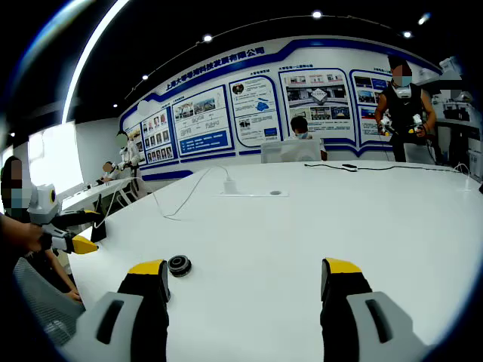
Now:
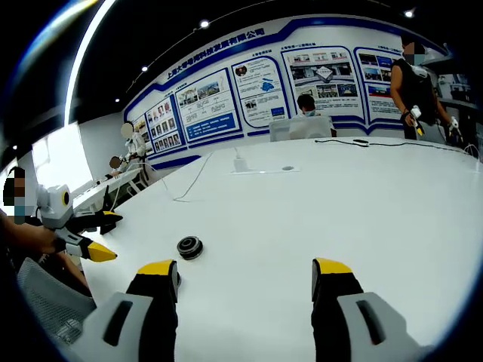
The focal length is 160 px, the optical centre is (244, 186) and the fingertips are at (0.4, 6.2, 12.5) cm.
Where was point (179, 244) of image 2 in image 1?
[169, 262]
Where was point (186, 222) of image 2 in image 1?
[176, 240]
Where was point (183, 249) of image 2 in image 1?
[172, 266]
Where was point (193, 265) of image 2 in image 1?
[182, 282]
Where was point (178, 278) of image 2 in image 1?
[167, 288]
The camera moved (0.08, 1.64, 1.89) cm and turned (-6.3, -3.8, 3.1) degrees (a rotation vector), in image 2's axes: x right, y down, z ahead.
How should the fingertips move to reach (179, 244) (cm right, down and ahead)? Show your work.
Match in image 1: (169, 262)
Lens distortion: too large to triangulate
Estimated depth ~ 24.2 cm
Right of the camera ~ -11.1 cm
Down from the camera ~ 9.8 cm
Offset = (right, down, depth) - fingertips = (-11.1, 9.8, 24.2) - (0.4, 6.2, 12.5) = (-11.5, 3.6, 11.7) cm
Between the fingers? no
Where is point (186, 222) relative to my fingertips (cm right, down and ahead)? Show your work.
Match in image 1: (176, 240)
Lens distortion: too large to triangulate
Estimated depth ~ 34.4 cm
Right of the camera ~ -13.3 cm
Down from the camera ~ 8.1 cm
Offset = (right, down, depth) - fingertips = (-13.3, 8.1, 34.4) - (0.4, 6.2, 12.5) = (-13.7, 1.9, 21.9) cm
Between the fingers? no
